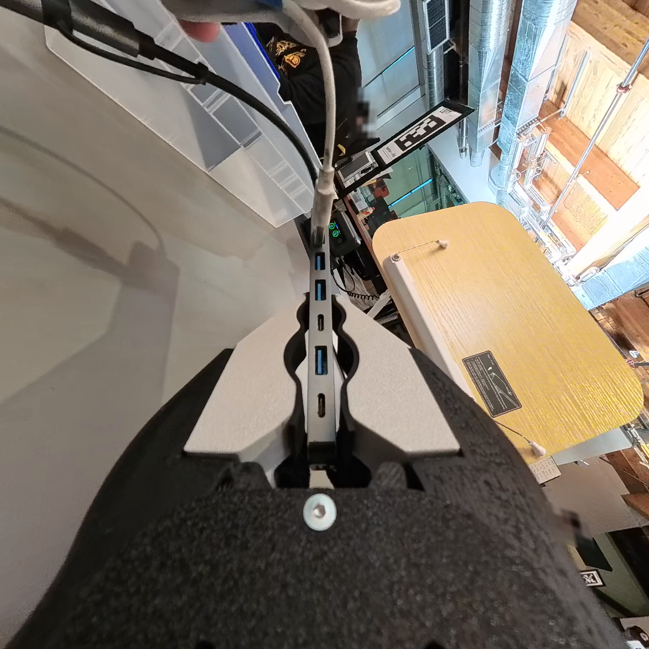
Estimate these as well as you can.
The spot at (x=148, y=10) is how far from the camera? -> 0.176m
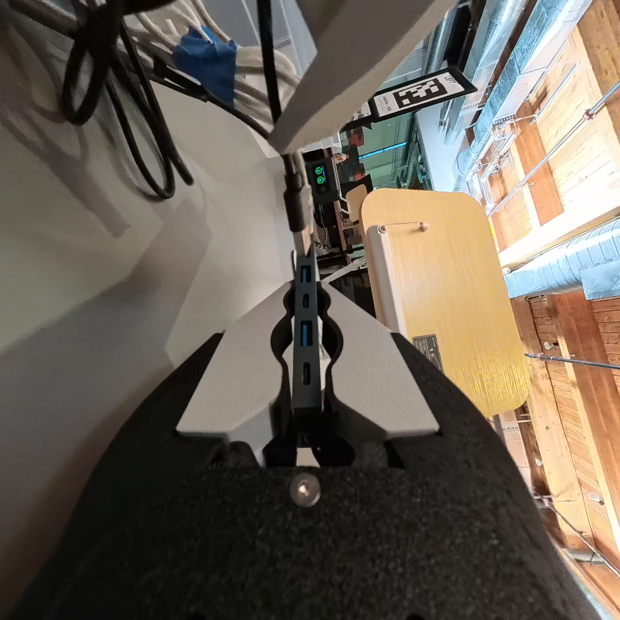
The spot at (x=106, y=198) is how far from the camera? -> 0.110m
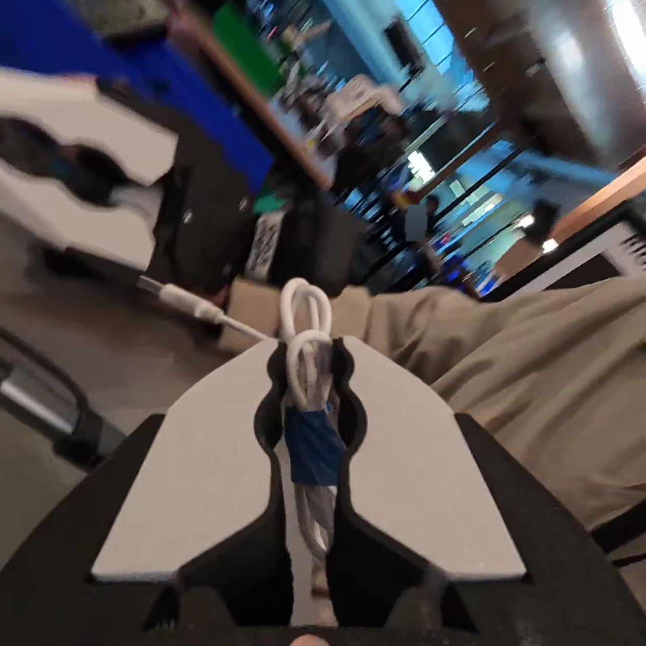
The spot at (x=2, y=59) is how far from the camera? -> 0.329m
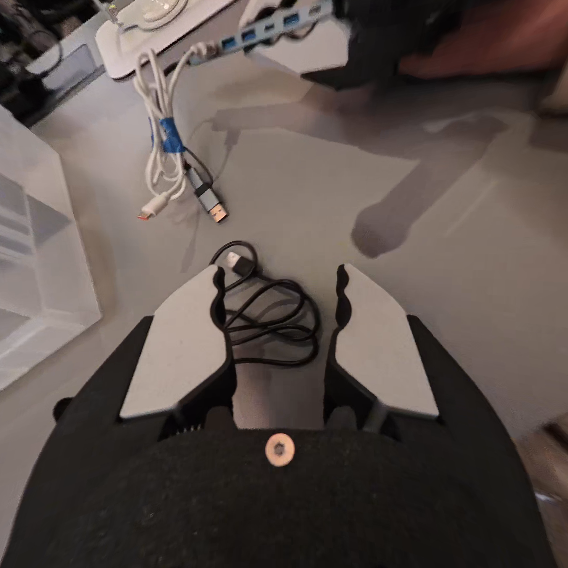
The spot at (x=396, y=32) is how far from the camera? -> 0.142m
